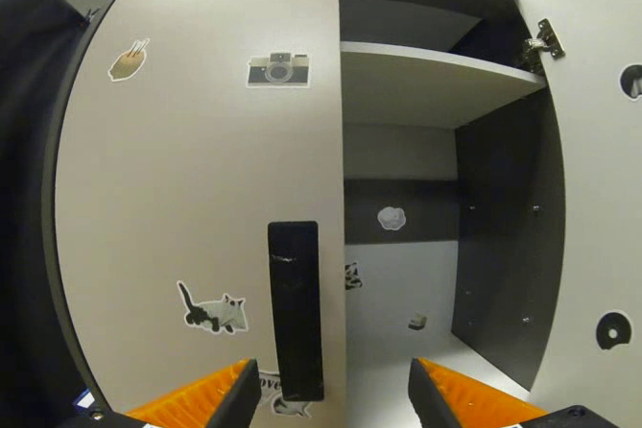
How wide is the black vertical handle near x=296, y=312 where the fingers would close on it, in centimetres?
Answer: 2.9 cm.
